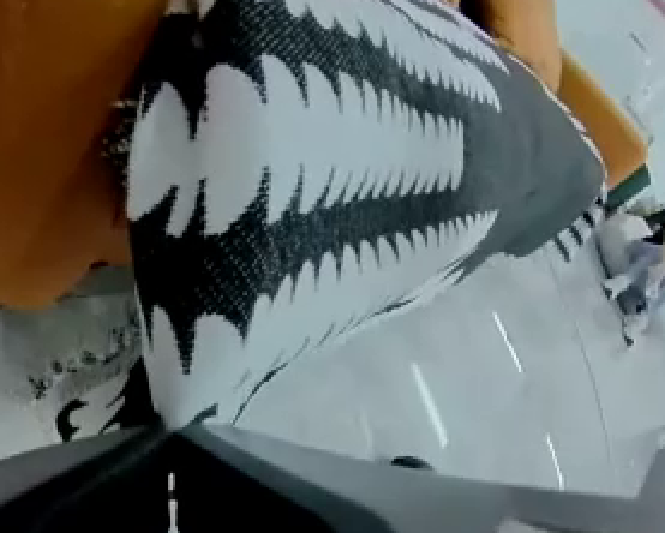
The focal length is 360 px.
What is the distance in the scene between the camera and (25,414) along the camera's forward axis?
0.875ft

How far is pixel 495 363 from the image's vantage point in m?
0.877

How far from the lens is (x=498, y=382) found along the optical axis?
85.3 cm

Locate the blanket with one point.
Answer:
[318, 174]

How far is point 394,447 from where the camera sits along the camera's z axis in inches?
22.97

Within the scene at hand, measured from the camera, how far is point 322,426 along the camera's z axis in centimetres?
51.3
